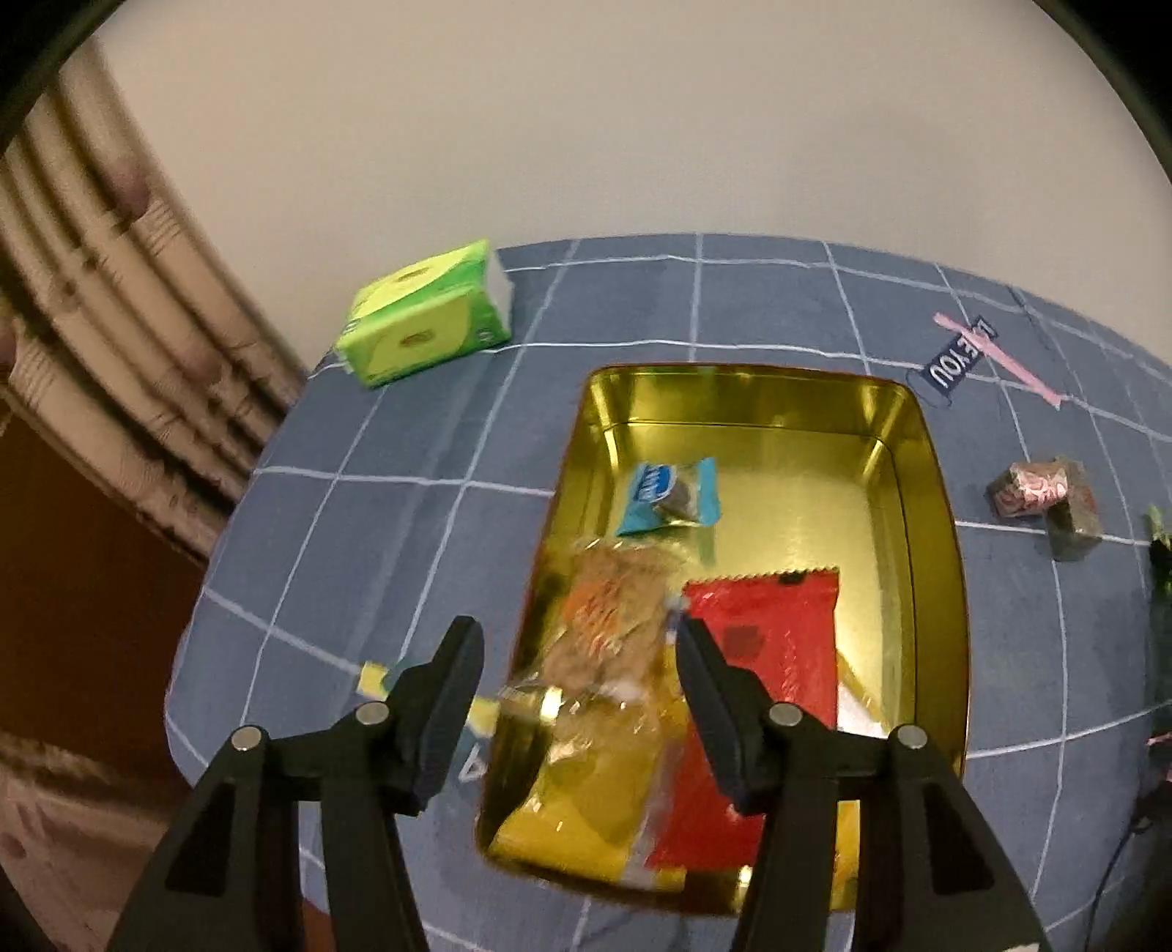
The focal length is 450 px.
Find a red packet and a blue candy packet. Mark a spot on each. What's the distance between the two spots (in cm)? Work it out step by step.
Red packet: pixel (770, 626), depth ≈ 14.8 cm
Blue candy packet: pixel (665, 493), depth ≈ 20.5 cm
Offset in the image plane ≈ 5.7 cm
Depth offset = 20.5 - 14.8 = 5.7 cm
Straight-line distance = √(offset in the image plane² + depth offset²) = √(5.7² + 5.7²) = 8.1 cm
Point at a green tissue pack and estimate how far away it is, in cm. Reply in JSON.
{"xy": [441, 309], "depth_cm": 29.7}
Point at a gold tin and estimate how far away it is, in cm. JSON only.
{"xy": [828, 471], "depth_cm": 21.7}
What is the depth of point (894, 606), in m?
0.17
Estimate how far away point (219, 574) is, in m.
0.29
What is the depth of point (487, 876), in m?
0.15
